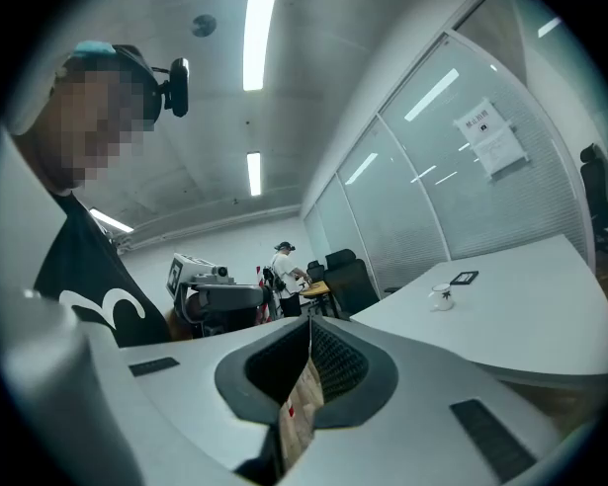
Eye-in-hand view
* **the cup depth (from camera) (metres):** 0.43
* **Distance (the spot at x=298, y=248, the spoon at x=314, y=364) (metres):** Not in frame.
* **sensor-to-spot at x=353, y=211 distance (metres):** 2.13
